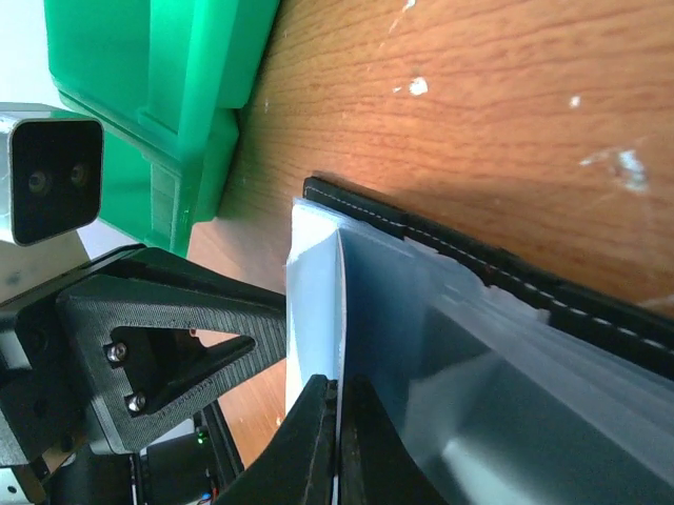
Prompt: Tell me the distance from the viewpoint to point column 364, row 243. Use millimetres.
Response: 105

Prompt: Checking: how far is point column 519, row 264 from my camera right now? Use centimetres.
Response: 7.0

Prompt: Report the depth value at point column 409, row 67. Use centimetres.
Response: 9.3

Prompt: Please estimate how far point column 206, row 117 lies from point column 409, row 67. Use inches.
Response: 3.8

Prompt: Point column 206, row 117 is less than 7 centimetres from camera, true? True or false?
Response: False

